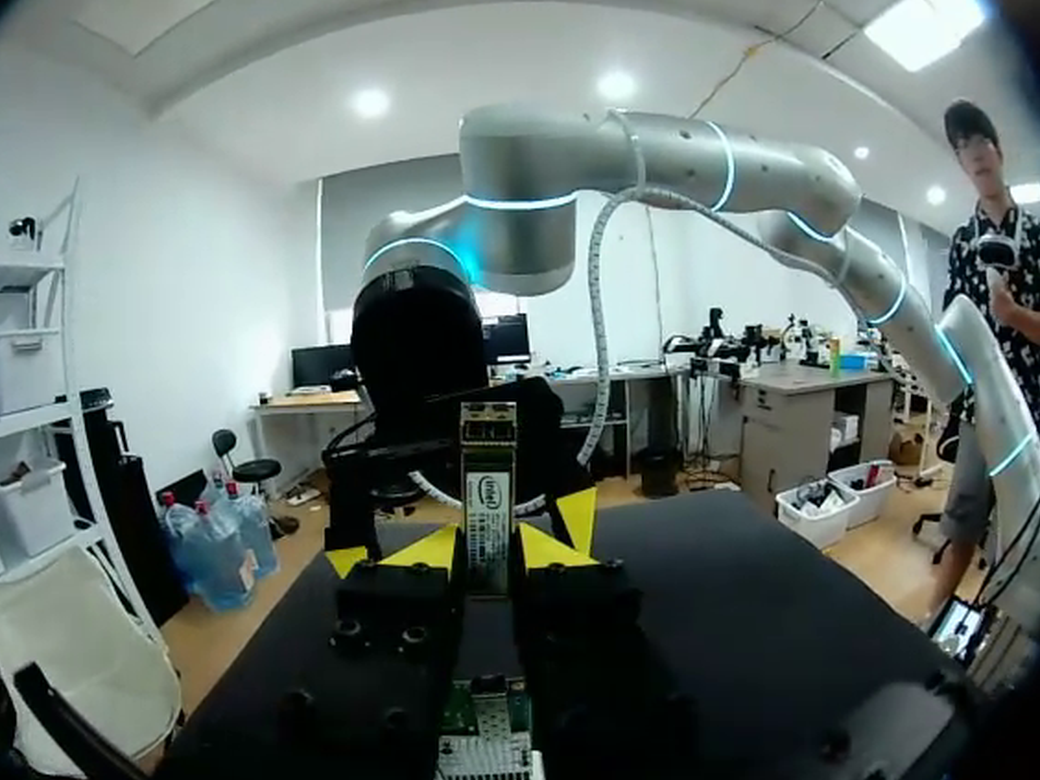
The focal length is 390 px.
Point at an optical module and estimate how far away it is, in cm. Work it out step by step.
Position in the image: (487, 456)
Opposite edges: (463, 498), (513, 498)
Apparent size = 513 - 463 = 50 px
Physical size: about 1.5 cm
Depth = focal length * physical size / apparent size = 390 * 1.5 / 50 = 11.7 cm
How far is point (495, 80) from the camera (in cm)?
178.7
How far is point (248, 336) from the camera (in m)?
2.411
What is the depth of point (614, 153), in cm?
26.0
